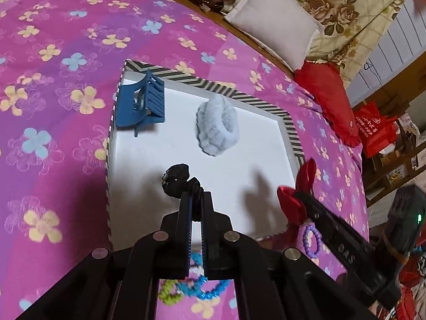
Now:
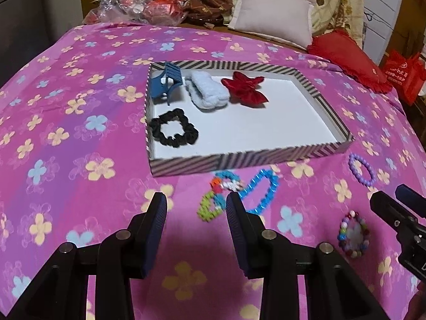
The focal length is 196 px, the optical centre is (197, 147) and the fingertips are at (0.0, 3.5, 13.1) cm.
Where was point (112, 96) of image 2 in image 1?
[62, 100]
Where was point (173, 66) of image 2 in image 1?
[157, 82]
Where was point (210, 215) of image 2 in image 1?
[171, 300]
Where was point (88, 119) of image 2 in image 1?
[26, 134]
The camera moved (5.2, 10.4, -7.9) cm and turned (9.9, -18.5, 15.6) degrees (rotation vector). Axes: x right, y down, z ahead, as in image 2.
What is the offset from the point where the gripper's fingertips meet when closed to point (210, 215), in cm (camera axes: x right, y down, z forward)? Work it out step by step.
In image 1: (171, 300)
Lens distortion: too large to triangulate
Depth ≈ 19.9 cm
Right of the camera ≈ 1.4 cm
Down from the camera ≈ 7.2 cm
Offset = (right, down, depth) - fingertips = (1.4, 7.2, 19.9) - (0.0, 3.5, 13.1) = (1.4, 3.7, 6.8) cm
Is that point where the fingertips would close? no
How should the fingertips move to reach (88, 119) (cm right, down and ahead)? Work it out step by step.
In image 1: (26, 134)
Lens distortion: too large to triangulate
Depth ≈ 28.4 cm
Right of the camera ≈ -17.8 cm
Down from the camera ≈ -4.5 cm
Offset = (right, down, depth) - fingertips = (-17.8, -4.5, 28.4) - (0.0, 3.5, 13.1) = (-17.8, -8.0, 15.3) cm
Is that point where the fingertips would close? no
